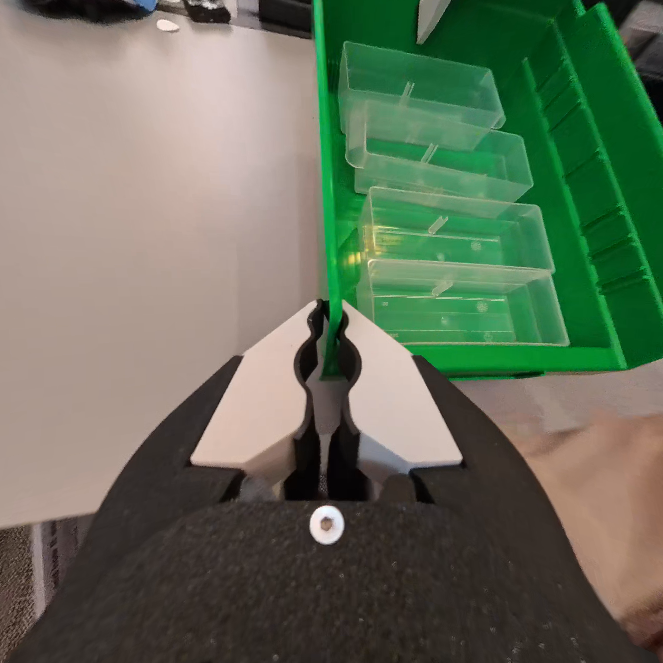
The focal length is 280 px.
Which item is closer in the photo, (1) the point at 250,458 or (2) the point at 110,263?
(1) the point at 250,458

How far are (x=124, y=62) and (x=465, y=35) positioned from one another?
0.36 meters

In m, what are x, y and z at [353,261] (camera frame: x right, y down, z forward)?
(0.017, -0.053, 0.210)

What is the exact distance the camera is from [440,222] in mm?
219

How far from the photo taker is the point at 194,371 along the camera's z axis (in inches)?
7.42

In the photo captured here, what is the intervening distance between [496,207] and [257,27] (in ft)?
1.50

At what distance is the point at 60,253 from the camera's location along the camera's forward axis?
20.5cm

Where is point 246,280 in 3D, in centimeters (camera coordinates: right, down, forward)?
(-6.9, -4.1, 22.5)

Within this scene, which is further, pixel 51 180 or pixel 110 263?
pixel 51 180

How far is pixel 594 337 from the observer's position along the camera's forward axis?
191 millimetres

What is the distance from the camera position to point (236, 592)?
42 mm

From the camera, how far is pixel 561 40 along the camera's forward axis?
223 mm

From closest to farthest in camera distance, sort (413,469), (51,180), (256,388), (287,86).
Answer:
1. (413,469)
2. (256,388)
3. (51,180)
4. (287,86)

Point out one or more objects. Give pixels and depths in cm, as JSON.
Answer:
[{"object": "green drawer", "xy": [588, 201], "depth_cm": 20.1}, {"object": "pale table", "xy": [143, 215], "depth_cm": 23.3}]

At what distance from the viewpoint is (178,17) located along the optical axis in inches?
14.71

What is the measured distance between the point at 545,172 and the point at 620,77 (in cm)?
6.1

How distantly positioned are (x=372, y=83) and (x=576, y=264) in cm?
23.1

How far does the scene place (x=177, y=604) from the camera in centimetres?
4.1
